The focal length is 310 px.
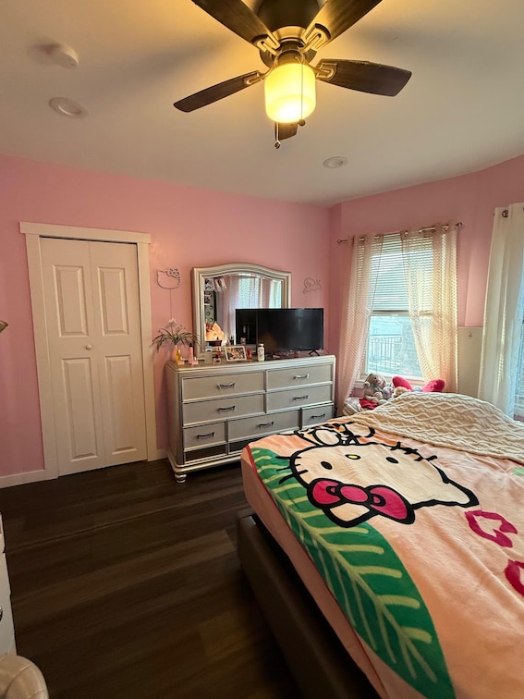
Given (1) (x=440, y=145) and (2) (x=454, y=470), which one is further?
(1) (x=440, y=145)

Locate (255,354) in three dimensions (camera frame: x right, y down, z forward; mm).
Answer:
(-70, 57, 3210)

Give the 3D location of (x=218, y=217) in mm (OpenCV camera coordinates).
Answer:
(-426, -1274, 3070)

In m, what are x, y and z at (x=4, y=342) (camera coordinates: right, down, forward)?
(-2.01, -0.05, 2.42)

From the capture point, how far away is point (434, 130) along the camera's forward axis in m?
2.07

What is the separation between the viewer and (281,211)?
338 cm

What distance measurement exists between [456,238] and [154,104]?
8.33 feet

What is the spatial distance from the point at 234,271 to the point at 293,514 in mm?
2394

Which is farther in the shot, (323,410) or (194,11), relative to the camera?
(323,410)

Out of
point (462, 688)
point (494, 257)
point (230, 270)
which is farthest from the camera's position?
point (230, 270)

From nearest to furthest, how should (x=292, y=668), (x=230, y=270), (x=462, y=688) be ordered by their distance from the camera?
(x=462, y=688)
(x=292, y=668)
(x=230, y=270)

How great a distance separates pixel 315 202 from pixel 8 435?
11.8 feet

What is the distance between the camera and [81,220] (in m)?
2.58

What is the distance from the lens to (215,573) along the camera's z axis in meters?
1.69

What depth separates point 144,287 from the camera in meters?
2.81

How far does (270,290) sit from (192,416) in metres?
1.54

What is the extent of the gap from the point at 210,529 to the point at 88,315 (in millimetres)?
1966

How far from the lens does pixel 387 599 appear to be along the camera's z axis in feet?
2.80

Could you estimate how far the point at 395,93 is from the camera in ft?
4.34

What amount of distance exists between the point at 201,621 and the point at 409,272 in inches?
119

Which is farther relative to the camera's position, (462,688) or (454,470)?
(454,470)

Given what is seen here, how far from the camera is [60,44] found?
135cm

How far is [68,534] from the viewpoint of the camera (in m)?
1.97
